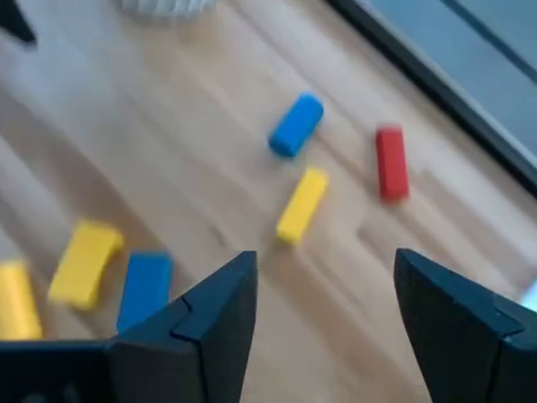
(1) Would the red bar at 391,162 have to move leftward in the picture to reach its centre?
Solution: Yes.
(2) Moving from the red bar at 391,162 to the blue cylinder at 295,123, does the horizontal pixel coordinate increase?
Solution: No.
